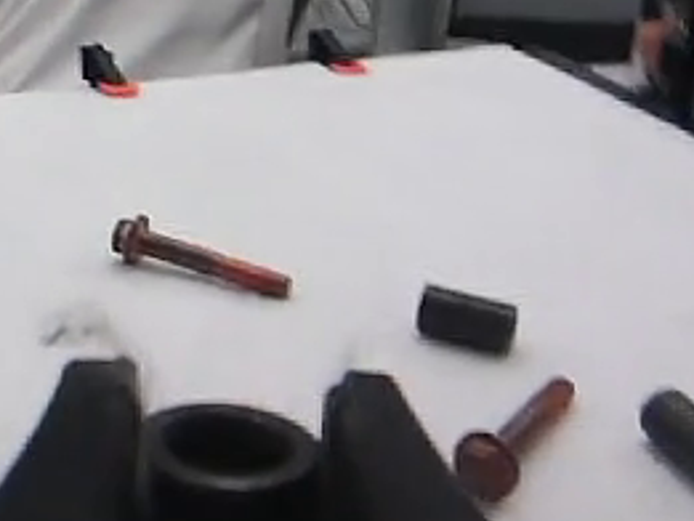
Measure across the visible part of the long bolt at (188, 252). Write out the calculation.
True size ≈ 7.2 cm
Opposite edges: (112, 234), (288, 276)
Apparent size = √((288 − 112)² + (276 − 234)²) = 181 px
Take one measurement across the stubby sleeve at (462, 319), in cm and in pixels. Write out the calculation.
True size ≈ 3.4 cm
Opposite edges: (419, 307), (514, 334)
Apparent size = √((514 − 419)² + (334 − 307)²) = 99 px
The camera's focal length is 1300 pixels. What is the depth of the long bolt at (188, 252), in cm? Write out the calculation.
Distance = focal length × true size ÷ apparent size = 1300 × 7.2 ÷ 181 = 51.7 cm
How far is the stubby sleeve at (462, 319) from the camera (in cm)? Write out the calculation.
Distance = focal length × true size ÷ apparent size = 1300 × 3.4 ÷ 99 = 44.6 cm
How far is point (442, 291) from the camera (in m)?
0.466
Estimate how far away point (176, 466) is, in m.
0.108
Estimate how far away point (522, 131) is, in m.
0.668
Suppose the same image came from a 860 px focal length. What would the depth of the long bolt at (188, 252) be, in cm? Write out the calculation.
Distance = focal length × true size ÷ apparent size = 860 × 7.2 ÷ 181 = 34.2 cm
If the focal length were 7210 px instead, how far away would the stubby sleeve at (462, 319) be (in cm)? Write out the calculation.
Distance = focal length × true size ÷ apparent size = 7210 × 3.4 ÷ 99 = 247.6 cm
